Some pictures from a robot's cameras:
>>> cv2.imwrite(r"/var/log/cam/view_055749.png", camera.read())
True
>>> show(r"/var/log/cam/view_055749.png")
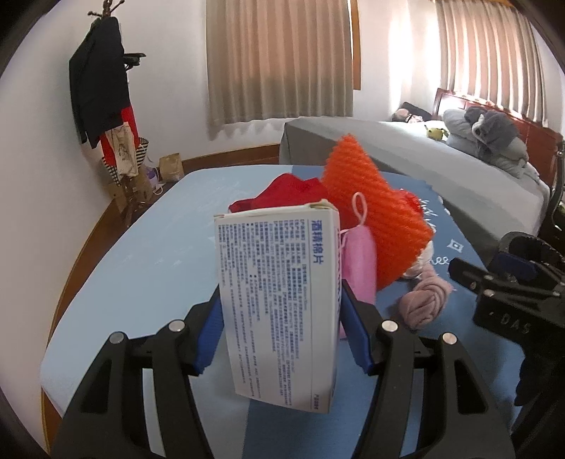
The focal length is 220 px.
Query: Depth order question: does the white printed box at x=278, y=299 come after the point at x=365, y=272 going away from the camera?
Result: no
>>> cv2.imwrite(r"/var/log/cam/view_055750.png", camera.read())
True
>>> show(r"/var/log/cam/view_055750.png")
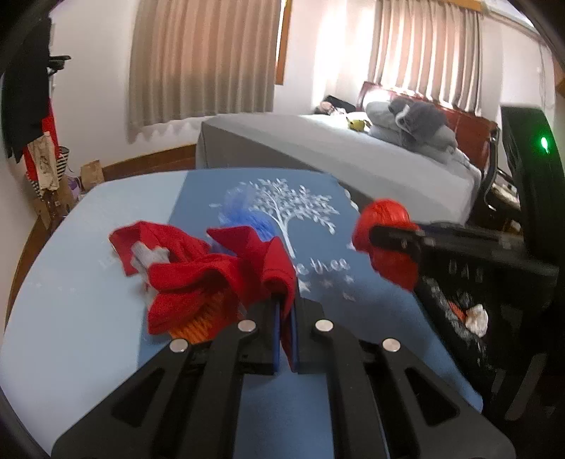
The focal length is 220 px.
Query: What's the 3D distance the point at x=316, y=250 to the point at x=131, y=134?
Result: about 2.091 m
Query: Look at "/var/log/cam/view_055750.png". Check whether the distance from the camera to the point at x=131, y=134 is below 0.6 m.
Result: no
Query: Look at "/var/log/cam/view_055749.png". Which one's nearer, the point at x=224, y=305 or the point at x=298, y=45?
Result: the point at x=224, y=305
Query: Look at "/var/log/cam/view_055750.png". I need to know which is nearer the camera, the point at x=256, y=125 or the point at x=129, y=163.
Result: the point at x=256, y=125
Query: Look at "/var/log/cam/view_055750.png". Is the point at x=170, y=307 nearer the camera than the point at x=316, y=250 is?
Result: yes
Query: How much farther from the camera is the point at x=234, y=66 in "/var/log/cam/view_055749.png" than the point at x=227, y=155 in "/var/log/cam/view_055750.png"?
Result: 0.236 m
